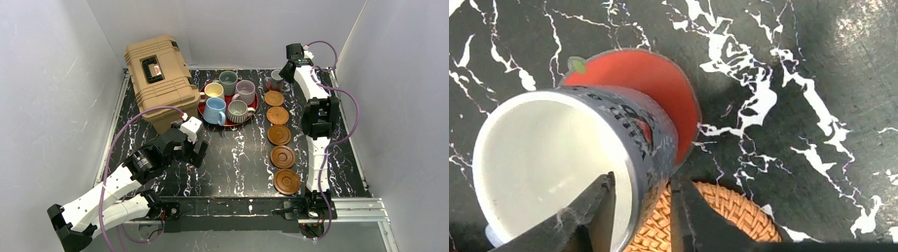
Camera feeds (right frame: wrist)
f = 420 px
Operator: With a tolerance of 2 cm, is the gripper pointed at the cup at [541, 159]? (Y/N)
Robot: N
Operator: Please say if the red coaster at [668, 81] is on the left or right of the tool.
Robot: right
